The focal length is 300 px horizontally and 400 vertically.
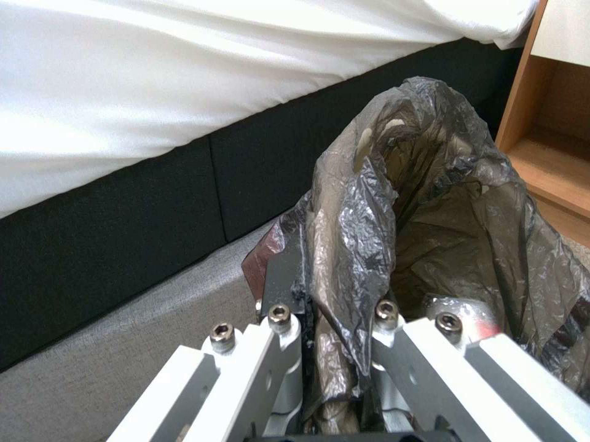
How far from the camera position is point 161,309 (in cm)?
44.0

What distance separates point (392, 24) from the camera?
0.43m

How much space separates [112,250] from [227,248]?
16.6 cm

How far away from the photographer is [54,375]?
1.315ft

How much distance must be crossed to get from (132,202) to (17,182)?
0.357ft

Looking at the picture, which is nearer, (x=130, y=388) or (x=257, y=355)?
(x=257, y=355)

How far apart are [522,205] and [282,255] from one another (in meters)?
0.13

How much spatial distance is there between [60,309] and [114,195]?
13.7cm

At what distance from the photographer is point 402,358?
8.7 centimetres

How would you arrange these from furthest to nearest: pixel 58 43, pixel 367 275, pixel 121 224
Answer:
pixel 121 224 → pixel 58 43 → pixel 367 275

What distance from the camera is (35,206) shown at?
314mm

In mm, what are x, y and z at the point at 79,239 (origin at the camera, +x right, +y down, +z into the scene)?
(-256, 13, 353)

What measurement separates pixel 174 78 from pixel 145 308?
9.96 inches

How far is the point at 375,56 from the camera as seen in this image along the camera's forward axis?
0.45 m

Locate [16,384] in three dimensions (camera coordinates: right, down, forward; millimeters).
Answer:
(-358, 155, 382)

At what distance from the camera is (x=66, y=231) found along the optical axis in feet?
1.12

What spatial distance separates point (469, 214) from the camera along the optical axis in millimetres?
175

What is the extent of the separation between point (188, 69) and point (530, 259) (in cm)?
33.0

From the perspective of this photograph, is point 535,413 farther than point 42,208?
No

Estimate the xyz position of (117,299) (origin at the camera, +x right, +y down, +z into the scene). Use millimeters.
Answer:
(-247, 79, 416)

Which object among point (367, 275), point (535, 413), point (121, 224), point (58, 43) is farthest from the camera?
point (121, 224)

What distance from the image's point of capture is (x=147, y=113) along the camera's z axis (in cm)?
32.6

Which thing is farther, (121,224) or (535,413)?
(121,224)
